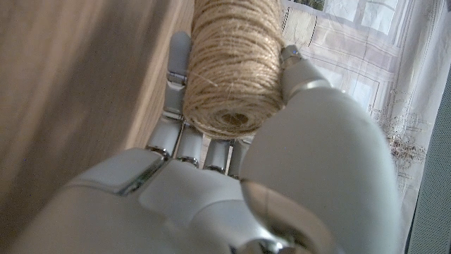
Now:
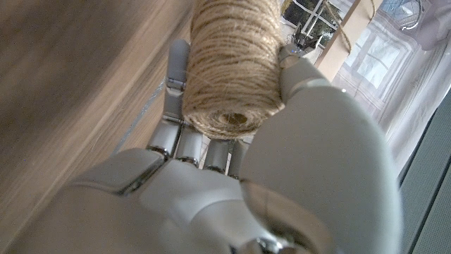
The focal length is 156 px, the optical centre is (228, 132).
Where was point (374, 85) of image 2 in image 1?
[384, 32]
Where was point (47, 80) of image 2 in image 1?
[51, 152]
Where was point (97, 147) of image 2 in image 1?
hidden
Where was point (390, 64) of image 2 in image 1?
[395, 4]
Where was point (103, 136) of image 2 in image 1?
hidden
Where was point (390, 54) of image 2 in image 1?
out of view
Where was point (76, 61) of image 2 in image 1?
[77, 116]
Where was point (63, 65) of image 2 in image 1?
[64, 126]
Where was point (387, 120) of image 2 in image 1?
[408, 64]
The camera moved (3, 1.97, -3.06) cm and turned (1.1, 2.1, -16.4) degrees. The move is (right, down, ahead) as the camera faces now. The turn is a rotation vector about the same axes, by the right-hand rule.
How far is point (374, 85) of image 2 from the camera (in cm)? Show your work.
In image 1: (384, 32)
Lens distortion: small, but non-square pixels can throw off triangulation
Depth: about 63.5 cm
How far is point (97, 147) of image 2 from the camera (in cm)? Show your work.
In image 1: hidden, so can't triangulate
Depth: about 24.4 cm
